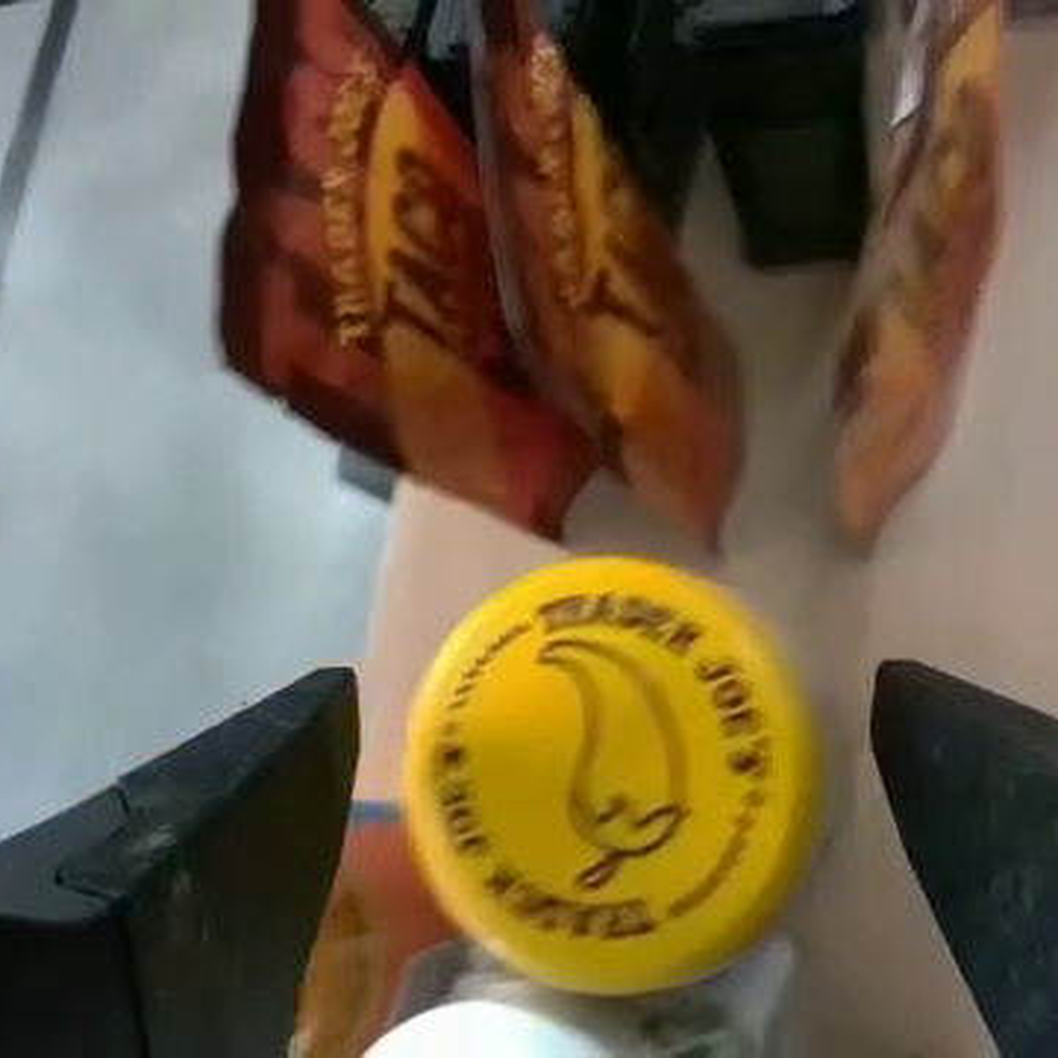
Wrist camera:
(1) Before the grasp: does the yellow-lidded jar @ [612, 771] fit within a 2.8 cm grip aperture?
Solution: No
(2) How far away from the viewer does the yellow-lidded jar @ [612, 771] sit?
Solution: 10.7 cm
